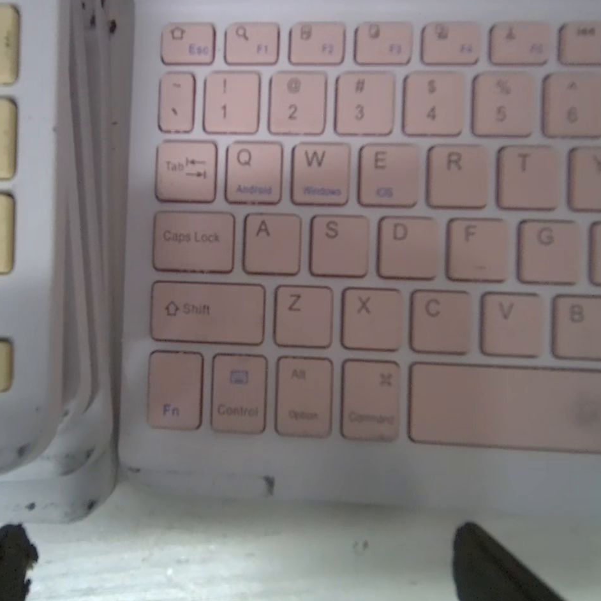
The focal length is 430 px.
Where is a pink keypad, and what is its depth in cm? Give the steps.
Location: (490, 242)
Edges: (492, 17), (492, 446)
Size in pixels = 446 − 17 = 429 px
True size ≈ 10.5 cm
Depth = focal length × true size / size in pixels = 430 × 10.5 / 429 = 10.5 cm
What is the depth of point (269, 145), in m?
0.115
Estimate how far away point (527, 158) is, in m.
0.112
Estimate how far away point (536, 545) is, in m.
0.115
